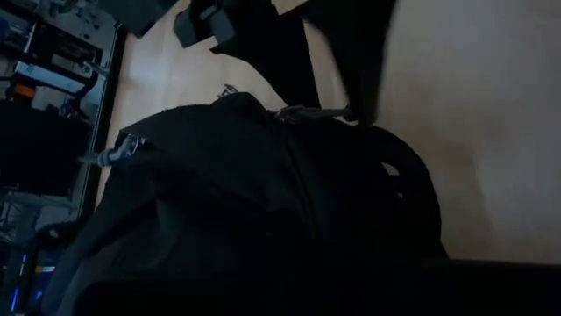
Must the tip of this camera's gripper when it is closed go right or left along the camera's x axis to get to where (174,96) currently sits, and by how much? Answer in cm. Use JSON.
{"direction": "left", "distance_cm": 17.6}

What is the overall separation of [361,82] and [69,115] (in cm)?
402.2

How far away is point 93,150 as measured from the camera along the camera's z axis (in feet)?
1.723

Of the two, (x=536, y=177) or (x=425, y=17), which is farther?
(x=425, y=17)

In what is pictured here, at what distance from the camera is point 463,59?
8.16 inches

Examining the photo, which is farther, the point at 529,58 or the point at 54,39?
the point at 54,39

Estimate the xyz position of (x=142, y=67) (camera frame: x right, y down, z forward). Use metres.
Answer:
(-0.264, -0.176, 0.531)

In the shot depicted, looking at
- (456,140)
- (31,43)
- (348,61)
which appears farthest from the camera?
(31,43)

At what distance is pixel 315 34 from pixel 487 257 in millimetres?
240

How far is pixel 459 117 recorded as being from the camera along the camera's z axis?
0.199 metres

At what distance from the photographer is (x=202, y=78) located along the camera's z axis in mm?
397

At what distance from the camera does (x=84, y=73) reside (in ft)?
9.919

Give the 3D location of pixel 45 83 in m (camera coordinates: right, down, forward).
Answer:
(-2.429, -0.782, 2.867)

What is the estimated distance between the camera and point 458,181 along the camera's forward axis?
0.618ft

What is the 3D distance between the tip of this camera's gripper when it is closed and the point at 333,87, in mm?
179

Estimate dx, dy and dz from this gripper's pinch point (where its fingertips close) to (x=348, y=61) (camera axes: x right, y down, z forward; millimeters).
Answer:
(24, -71, 38)

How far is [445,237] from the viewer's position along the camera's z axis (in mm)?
183

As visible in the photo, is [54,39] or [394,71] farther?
[54,39]

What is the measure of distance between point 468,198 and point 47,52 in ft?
12.153

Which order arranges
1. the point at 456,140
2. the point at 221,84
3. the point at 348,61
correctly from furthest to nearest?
the point at 221,84, the point at 456,140, the point at 348,61

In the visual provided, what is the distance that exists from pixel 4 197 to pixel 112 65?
8.977 ft

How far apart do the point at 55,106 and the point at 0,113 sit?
0.612 metres

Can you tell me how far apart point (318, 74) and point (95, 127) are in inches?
19.00

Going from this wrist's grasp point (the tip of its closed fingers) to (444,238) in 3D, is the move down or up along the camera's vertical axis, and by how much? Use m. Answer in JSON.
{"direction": "down", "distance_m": 0.032}

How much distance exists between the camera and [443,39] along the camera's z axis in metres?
0.219

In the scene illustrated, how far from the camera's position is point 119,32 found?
62.0 centimetres

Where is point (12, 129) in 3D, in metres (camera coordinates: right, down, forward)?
(-2.544, -0.292, 2.645)
